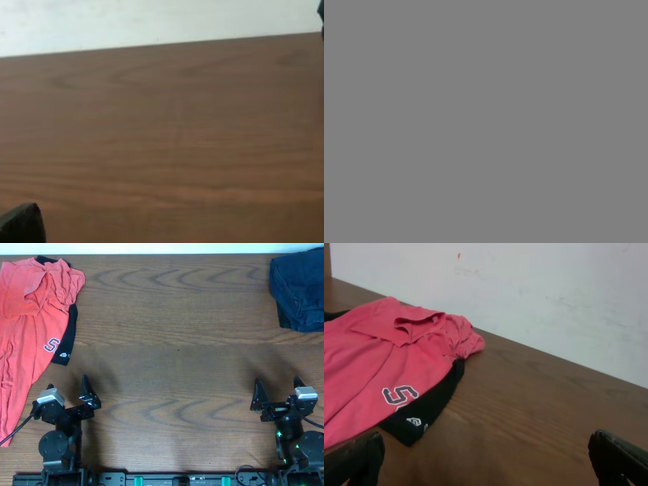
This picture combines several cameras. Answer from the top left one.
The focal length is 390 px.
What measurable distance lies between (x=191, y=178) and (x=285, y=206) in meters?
0.092

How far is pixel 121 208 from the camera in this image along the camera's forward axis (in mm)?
354

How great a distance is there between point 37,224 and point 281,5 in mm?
537

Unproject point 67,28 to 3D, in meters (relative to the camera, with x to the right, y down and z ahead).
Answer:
(-0.151, -0.156, 0.673)

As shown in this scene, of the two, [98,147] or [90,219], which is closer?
[90,219]

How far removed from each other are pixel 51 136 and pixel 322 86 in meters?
0.322

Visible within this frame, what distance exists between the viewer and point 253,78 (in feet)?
1.602

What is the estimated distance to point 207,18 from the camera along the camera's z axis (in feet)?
1.967

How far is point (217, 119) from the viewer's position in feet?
1.417

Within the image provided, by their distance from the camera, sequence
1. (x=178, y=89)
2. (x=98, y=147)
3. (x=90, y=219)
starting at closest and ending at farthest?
(x=90, y=219)
(x=98, y=147)
(x=178, y=89)

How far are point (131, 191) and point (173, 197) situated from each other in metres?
0.042

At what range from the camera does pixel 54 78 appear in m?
0.612

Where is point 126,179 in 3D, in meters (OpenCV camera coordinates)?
(-0.032, 0.054, 0.385)

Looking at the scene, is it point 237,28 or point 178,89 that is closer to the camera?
point 178,89

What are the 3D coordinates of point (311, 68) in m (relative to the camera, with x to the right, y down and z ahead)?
(0.192, -0.067, 0.477)

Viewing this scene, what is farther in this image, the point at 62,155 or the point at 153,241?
the point at 62,155

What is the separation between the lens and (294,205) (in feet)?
1.011

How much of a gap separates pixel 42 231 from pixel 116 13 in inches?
22.40

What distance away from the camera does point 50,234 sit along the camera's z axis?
0.350m

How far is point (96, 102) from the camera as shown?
52.4 cm

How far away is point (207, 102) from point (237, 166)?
0.405ft

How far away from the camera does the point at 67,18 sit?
663mm

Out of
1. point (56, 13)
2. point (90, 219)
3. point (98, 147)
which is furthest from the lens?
point (56, 13)
